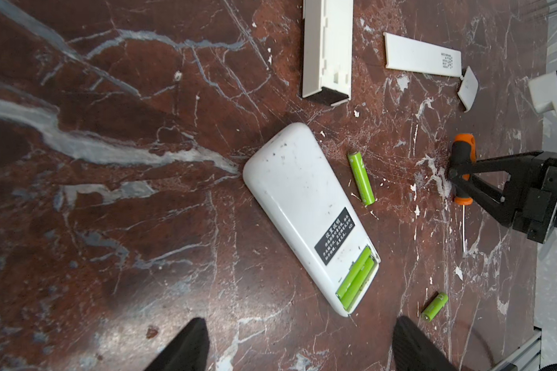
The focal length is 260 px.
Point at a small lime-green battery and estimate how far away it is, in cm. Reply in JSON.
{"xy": [355, 158], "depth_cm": 20.9}
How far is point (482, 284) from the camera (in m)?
0.392
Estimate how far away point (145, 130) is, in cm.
12.9
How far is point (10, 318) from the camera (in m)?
0.102
